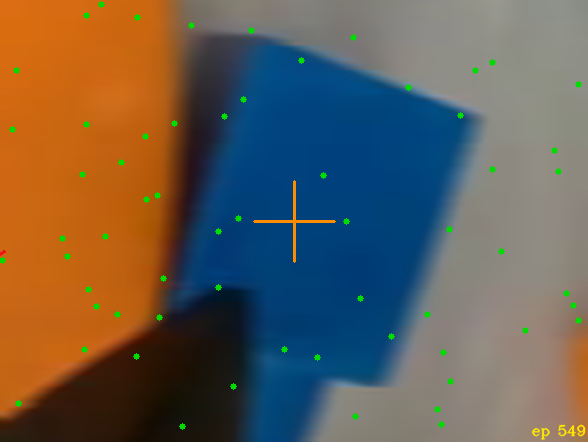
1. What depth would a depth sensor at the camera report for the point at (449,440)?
0.175 m.
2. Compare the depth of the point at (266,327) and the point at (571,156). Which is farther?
The point at (571,156).
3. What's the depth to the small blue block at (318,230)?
0.123 m.
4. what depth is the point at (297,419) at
0.131 m.
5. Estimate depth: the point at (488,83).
0.164 m.
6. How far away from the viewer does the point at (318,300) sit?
0.124 m.
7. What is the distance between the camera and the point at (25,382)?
0.115 m.
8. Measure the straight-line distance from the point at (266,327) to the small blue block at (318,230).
0.014 m.
